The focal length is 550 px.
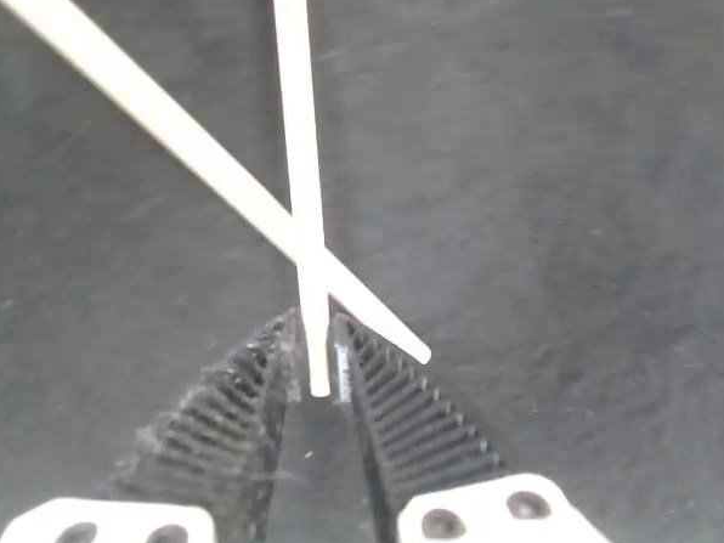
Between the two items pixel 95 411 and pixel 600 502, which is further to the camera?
pixel 600 502

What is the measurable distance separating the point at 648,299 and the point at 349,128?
9.7 cm

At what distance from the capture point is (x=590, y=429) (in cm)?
16.5

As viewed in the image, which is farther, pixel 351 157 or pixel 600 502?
pixel 600 502

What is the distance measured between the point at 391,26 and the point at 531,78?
3.6cm

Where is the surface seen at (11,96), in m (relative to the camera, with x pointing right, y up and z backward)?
(-0.073, 0.037, -0.114)

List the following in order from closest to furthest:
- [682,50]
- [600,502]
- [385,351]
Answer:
1. [385,351]
2. [682,50]
3. [600,502]

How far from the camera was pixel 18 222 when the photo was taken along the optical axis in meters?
0.122

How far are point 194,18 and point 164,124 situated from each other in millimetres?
23

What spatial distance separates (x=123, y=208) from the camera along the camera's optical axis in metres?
0.125

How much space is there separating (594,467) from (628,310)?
50mm

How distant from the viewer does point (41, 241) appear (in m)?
0.124

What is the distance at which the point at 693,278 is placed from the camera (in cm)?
15.7

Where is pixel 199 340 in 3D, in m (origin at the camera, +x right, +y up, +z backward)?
(-0.040, -0.017, -0.137)

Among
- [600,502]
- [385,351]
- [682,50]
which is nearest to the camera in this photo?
[385,351]

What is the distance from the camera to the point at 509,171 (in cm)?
13.9

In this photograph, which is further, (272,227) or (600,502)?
(600,502)

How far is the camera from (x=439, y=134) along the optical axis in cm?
13.3

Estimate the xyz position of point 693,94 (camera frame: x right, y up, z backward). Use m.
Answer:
(0.084, 0.045, -0.141)

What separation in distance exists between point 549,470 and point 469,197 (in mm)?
87

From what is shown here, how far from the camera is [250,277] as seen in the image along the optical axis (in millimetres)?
135

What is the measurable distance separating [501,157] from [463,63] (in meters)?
0.024

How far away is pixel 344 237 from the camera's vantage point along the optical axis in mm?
136
